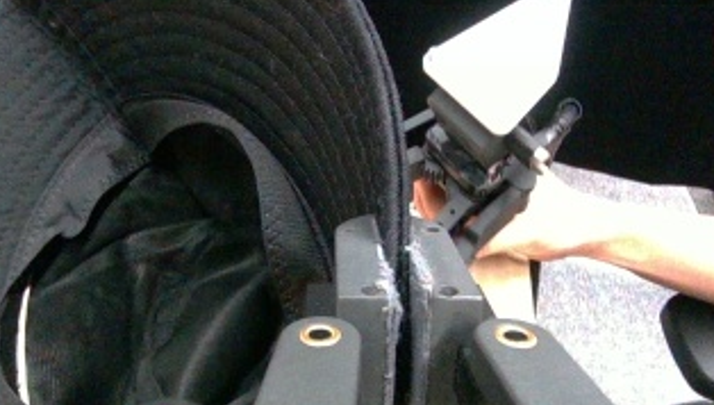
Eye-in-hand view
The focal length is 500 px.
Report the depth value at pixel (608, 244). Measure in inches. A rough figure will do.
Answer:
13 inches
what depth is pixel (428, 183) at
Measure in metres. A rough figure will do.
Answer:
0.29 metres
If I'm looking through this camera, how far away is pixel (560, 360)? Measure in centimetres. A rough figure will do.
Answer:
6 centimetres
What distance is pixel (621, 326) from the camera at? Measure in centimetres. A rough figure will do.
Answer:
119 centimetres
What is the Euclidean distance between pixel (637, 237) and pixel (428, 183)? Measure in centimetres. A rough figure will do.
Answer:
14 centimetres
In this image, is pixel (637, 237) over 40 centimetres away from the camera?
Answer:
no
